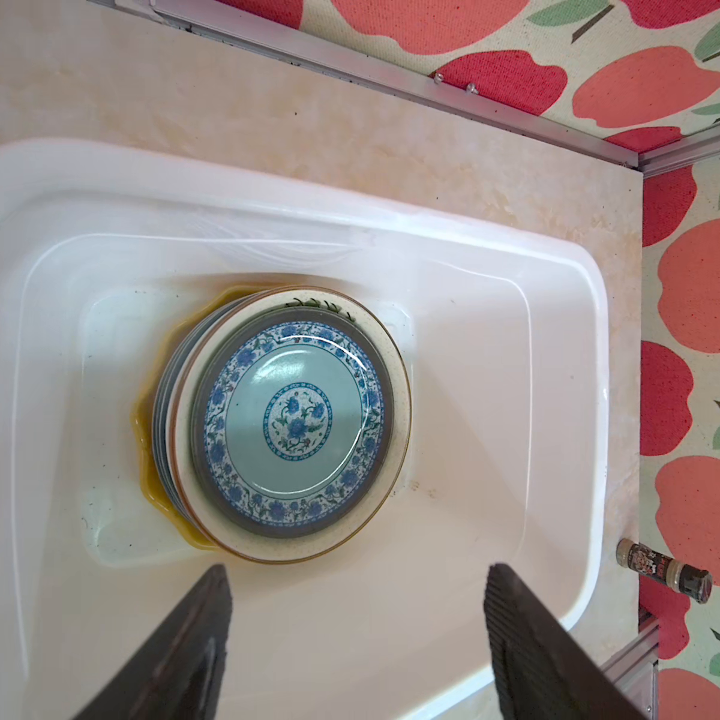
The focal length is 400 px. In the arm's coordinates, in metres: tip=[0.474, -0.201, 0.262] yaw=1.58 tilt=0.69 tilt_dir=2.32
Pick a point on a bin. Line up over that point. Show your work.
Bin: pixel (509, 437)
Going straight down, the gripper lands at: (208, 434)
Offset right in the image ≈ 0.214 m
Offset up in the image ≈ -0.017 m
Image right, in the arm's axes = (cos(yaw), sin(yaw)) = (cos(1.58), sin(1.58)) = (-0.009, 1.000)
Image up, in the arm's axes = (-sin(yaw), cos(yaw)) = (-1.000, -0.009)
Move = offset right × image right + offset up × image up = 0.214 × (-0.009, 1.000) + (-0.017) × (-1.000, -0.009) = (0.015, 0.214) m
New position = tip + move = (0.474, -0.201) + (0.015, 0.214) = (0.489, 0.013) m
Length of the move = √(0.015² + 0.214²) = 0.215 m
Already lined up (within 0.02 m)? 0.215 ≥ 0.02, so no
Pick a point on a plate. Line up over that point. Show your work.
Plate: pixel (292, 418)
Going straight down, the gripper lands at: (208, 434)
Offset right in the image ≈ 0.059 m
Offset up in the image ≈ 0.002 m
Image right, in the arm's axes = (cos(yaw), sin(yaw)) = (cos(1.58), sin(1.58)) = (-0.009, 1.000)
Image up, in the arm's axes = (-sin(yaw), cos(yaw)) = (-1.000, -0.009)
Move = offset right × image right + offset up × image up = 0.059 × (-0.009, 1.000) + 0.002 × (-1.000, -0.009) = (-0.003, 0.059) m
New position = tip + move = (0.474, -0.201) + (-0.003, 0.059) = (0.471, -0.142) m
Length of the move = √((-0.003)² + 0.059²) = 0.059 m
Already lined up (within 0.02 m)? 0.059 ≥ 0.02, so no
